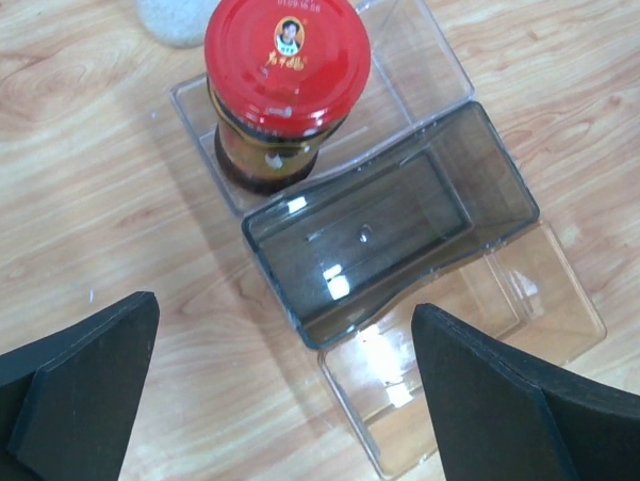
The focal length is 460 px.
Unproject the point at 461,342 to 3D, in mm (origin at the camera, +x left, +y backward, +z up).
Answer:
(-33, -109, -24)

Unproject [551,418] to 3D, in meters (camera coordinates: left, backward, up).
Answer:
(-0.035, -0.072, -0.027)

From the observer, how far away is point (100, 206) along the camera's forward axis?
288mm

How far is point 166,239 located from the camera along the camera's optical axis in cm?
29.5

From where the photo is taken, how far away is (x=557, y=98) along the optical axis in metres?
0.37

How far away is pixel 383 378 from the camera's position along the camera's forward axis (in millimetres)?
316

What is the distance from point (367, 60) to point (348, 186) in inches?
5.62

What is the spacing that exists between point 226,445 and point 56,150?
0.22m

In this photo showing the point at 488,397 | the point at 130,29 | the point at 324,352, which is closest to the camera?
the point at 488,397

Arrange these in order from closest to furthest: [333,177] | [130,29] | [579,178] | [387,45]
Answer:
[333,177] → [130,29] → [387,45] → [579,178]

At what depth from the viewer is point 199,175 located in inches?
11.98

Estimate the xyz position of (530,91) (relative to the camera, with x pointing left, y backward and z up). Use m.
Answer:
(-0.161, -0.365, 0.114)

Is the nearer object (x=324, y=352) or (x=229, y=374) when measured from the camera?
(x=324, y=352)

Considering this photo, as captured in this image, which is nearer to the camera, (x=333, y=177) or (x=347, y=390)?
(x=333, y=177)

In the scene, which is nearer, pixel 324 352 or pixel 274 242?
pixel 324 352

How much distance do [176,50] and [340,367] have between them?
0.24 m

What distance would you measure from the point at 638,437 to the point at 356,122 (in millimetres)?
297

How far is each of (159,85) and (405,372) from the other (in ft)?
0.84

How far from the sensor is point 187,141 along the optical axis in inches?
12.01

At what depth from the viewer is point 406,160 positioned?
0.34m

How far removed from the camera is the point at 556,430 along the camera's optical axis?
0.232 ft

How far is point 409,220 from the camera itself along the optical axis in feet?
1.09

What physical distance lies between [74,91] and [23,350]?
0.26 metres
